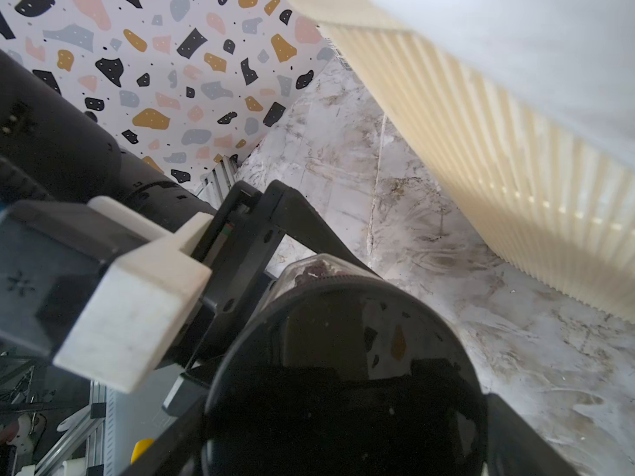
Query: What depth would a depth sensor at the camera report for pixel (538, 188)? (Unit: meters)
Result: 0.095 m
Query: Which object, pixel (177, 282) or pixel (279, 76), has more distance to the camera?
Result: pixel (279, 76)
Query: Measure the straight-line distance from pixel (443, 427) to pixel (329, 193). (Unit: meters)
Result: 0.402 m
